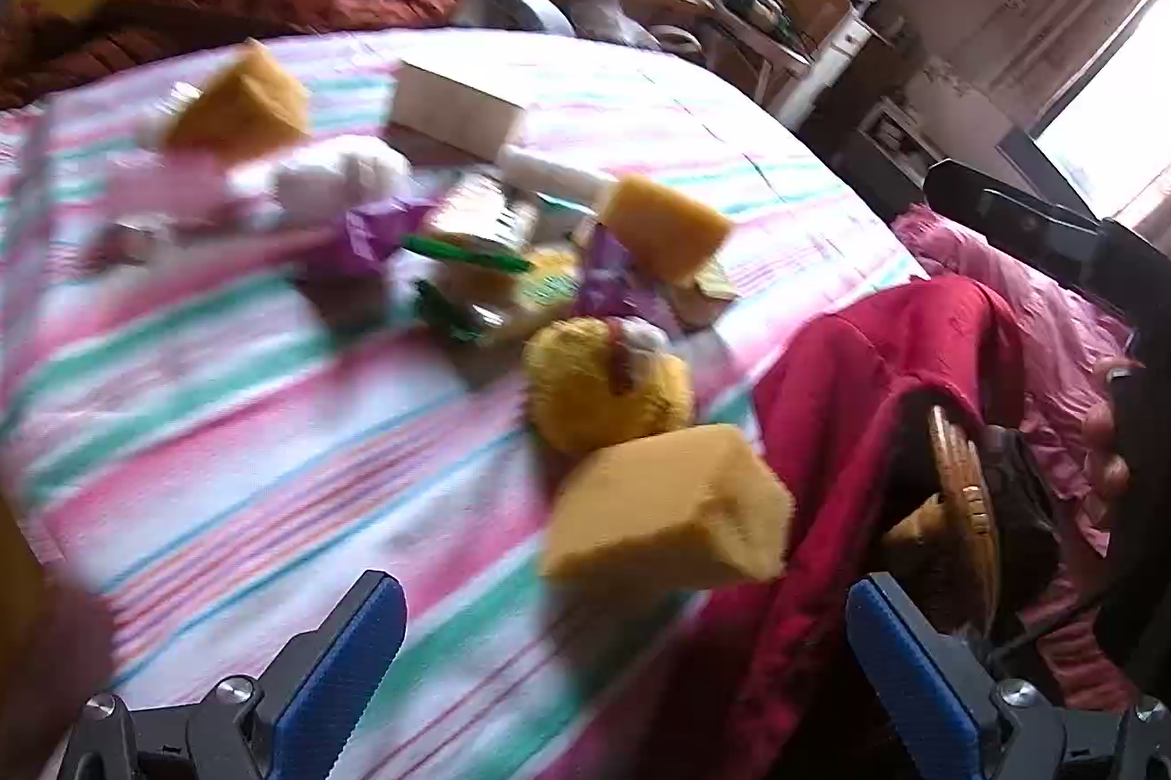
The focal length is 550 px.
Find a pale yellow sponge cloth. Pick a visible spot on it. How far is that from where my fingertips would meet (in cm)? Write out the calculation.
Where the fingertips would meet: pixel (623, 556), depth ≈ 13.1 cm
Pale yellow sponge cloth: pixel (684, 509), depth ≈ 16.4 cm
Forward = object depth - fingertip depth = 16.4 - 13.1 = 3.3 cm
Right of the fingertips ≈ 1.8 cm
Down from the fingertips ≈ -0.6 cm
Distance = √(forward² + right² + down²) = √(3.3² + 1.8² + (-0.6)²) = 3.8 cm
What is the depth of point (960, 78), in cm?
208.4
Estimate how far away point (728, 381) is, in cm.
32.2
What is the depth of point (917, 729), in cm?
7.5
